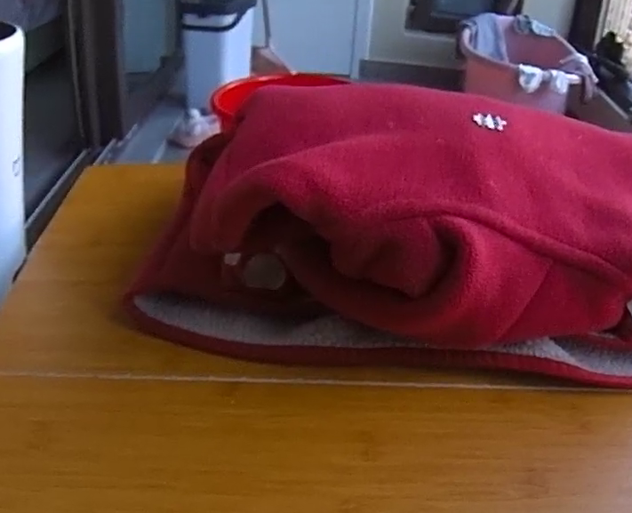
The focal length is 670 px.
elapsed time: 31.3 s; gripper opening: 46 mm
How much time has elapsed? The elapsed time is 31.3 seconds.
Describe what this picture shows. A red fleece garment with a grey lining lies folded on a wooden surface, with a red basin, a pink tub holding cloths and a white bin in the background.
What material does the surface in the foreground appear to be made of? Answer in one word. Wood
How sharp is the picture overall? Somewhat soft and grainy
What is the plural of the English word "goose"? The plural of "goose" is "geese".
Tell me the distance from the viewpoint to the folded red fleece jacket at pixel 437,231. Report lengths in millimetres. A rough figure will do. roughly 304 millimetres
